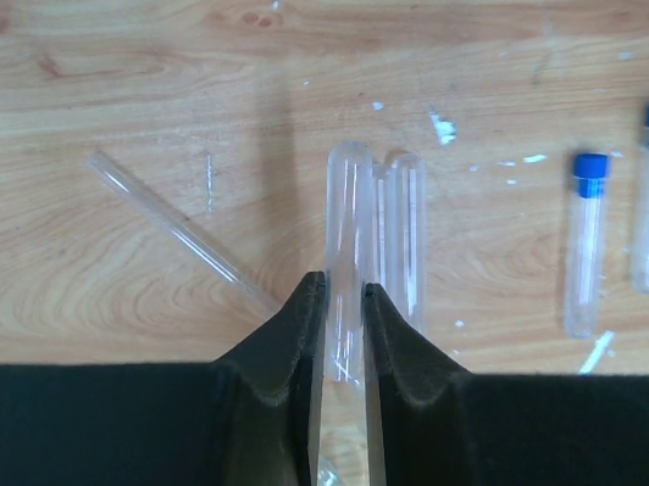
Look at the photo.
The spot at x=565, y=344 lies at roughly 222mm from the camera.
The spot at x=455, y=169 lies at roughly 192mm from the camera.
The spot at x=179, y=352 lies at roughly 203mm from the camera.
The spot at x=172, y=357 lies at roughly 204mm from the camera.
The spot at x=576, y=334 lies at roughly 220mm from the camera.
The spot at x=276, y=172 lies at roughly 185mm from the camera.
